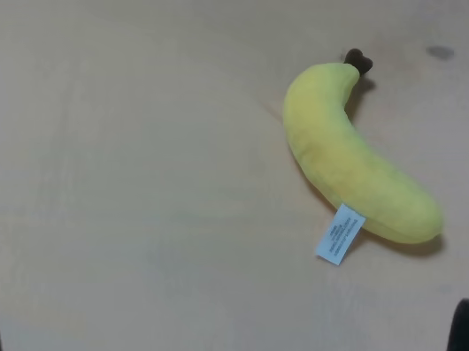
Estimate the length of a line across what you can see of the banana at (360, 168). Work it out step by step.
True size ≈ 15.6 cm
Edges: (313, 67), (394, 241)
Apparent size = √((394 - 313)² + (241 - 67)²) = 192 px
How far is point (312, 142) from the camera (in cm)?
40.1
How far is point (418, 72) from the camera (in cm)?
49.7
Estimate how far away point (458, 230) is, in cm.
40.8
